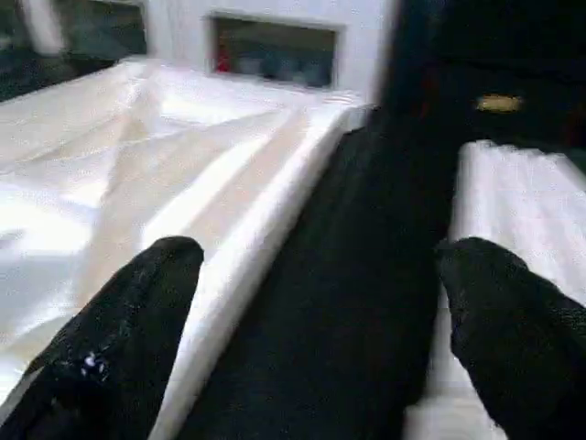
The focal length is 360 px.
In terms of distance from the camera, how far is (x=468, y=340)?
3.34 inches

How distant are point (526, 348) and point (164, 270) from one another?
7.4 centimetres

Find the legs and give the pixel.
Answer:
(522,211)

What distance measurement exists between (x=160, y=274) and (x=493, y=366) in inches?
2.89

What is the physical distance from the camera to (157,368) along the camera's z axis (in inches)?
2.88

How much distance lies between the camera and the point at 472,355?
3.30 inches

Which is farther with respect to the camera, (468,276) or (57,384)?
(468,276)

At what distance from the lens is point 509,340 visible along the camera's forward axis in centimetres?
7.3

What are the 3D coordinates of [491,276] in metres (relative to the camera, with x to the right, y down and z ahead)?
(0.043, 0.011, 0.079)

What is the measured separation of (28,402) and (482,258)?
0.09 metres

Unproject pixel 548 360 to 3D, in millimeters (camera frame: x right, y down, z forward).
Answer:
(45, 24, 63)

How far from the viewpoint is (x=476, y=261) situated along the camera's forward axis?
0.09m

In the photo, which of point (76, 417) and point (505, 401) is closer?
point (76, 417)

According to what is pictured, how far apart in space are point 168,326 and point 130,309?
0.02 m

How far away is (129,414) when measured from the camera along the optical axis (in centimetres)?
6.2

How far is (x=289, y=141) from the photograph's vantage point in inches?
13.68

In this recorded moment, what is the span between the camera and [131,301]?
67 mm
